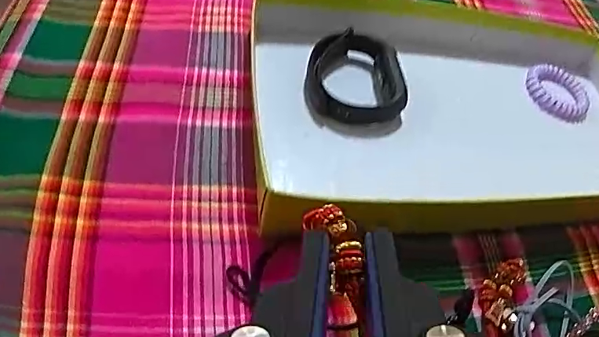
Q: Can you tell me whether the plaid cloth or the black wristband is closer to the camera? Use a full sentence.
A: Looking at the plaid cloth and the black wristband, what sits nearer the lens is the plaid cloth.
Q: Not the pixel distance, the real one: how far is the black wristband near (x=388, y=79) from the plaid cloth near (x=78, y=217)? Reply in plain English.
A: Straight-line distance, the black wristband near (x=388, y=79) to the plaid cloth near (x=78, y=217): 7.0 inches.
Q: To pick up the black wristband, how wide is it across? Use a full sentence.
A: The span of the black wristband from edge to edge is 2.2 inches.
